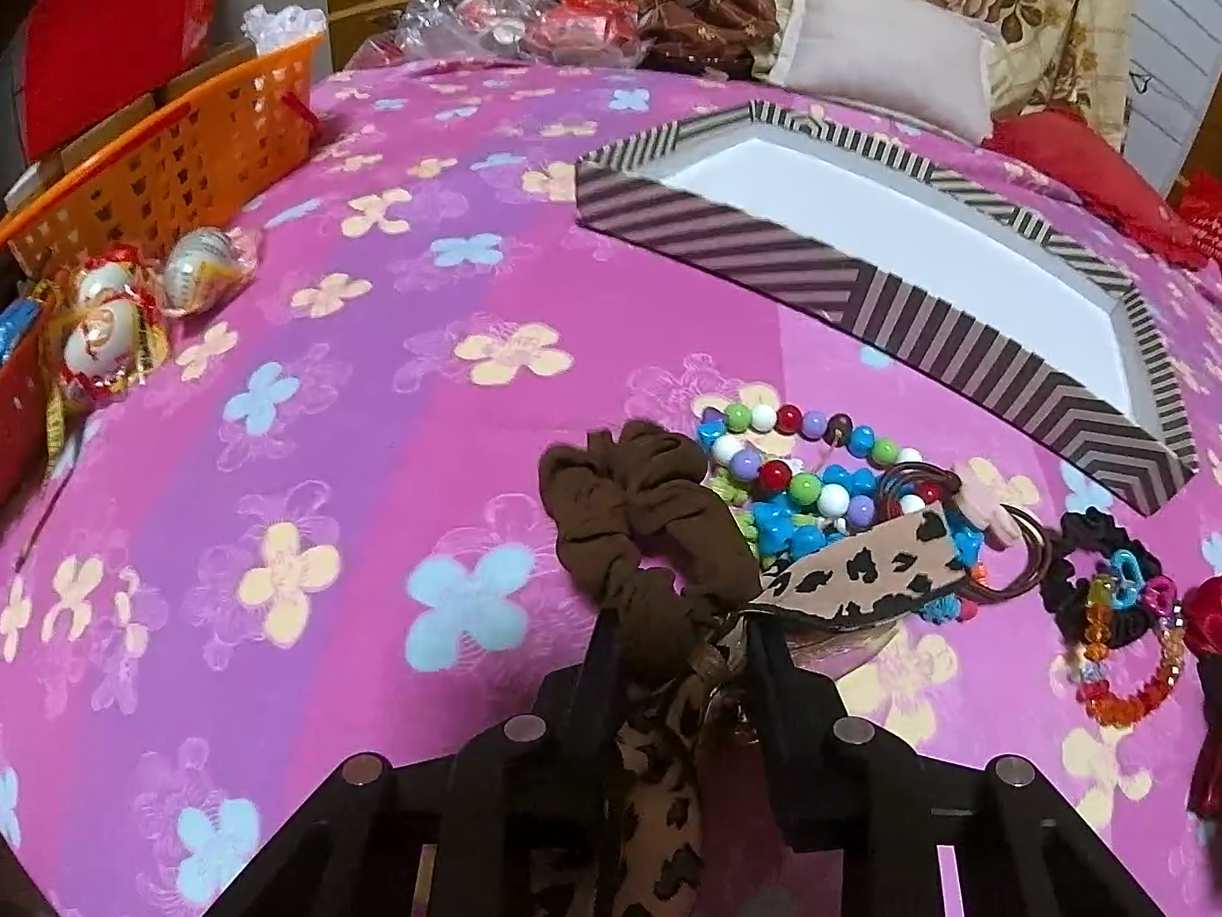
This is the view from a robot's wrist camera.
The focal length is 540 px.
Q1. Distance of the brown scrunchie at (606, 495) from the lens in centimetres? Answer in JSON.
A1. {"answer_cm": 14.0}

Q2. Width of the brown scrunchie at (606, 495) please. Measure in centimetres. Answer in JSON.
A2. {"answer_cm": 4.3}

